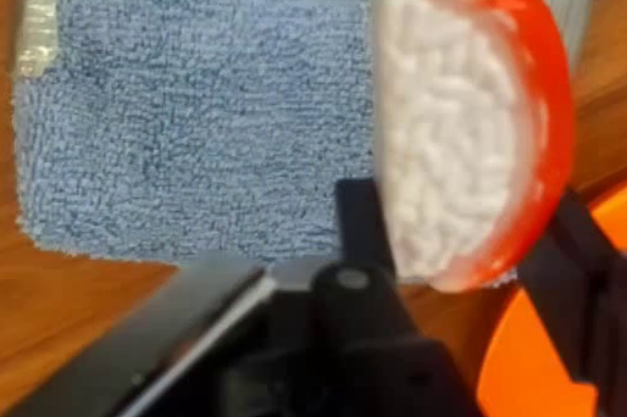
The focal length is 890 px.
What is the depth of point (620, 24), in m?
0.287
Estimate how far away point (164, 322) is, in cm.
11.5
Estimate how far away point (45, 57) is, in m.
0.258
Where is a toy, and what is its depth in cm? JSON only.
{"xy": [453, 115], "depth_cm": 14.0}
